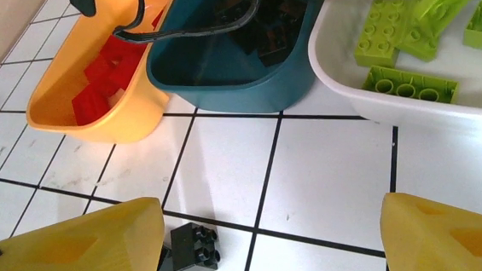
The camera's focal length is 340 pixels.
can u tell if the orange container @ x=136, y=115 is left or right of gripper Left, I think.
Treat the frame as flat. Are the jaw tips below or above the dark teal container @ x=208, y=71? In the frame, the jaw tips are below the dark teal container @ x=208, y=71.
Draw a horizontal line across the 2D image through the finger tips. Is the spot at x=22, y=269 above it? No.
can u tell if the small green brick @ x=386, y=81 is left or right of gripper Right, I think.
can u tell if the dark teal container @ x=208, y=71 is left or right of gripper Left, I think.
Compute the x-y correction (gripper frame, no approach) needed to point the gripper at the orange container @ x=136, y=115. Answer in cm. It's 12.8 centimetres left and 10.0 centimetres down.
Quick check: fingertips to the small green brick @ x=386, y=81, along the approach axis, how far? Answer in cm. 16.5 centimetres more.
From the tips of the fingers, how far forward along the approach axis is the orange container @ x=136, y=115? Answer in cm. 21.9 centimetres along the approach axis.
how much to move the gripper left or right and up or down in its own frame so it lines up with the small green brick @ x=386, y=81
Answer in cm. Move 9.2 centimetres right and 3.7 centimetres down.
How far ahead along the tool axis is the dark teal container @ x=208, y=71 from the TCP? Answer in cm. 27.6 centimetres more.
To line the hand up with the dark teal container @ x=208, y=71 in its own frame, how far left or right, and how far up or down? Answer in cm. It's 6.3 centimetres left and 7.6 centimetres down.
